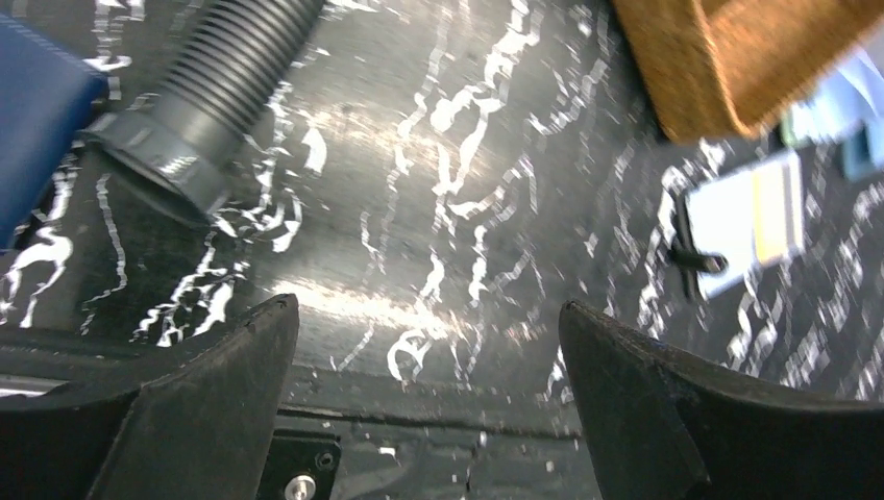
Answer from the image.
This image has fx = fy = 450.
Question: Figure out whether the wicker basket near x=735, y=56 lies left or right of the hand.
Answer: right

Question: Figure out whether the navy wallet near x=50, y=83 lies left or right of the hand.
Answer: left

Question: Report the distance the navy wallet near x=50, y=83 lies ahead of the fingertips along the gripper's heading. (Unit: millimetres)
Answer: 112

